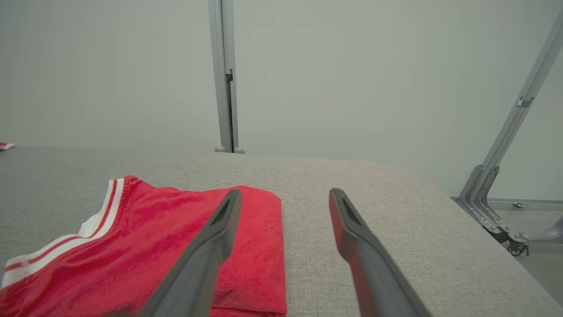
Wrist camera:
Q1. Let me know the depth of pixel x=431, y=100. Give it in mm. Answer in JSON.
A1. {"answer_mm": 719}

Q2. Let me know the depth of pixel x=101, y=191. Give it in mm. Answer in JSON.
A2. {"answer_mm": 304}

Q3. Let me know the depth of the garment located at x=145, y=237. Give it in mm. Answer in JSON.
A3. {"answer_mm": 201}

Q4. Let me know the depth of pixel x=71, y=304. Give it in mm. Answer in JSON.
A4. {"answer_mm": 144}

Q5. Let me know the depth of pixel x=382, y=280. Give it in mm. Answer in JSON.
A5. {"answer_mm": 62}

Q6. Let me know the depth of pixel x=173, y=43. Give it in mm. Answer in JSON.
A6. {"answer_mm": 646}

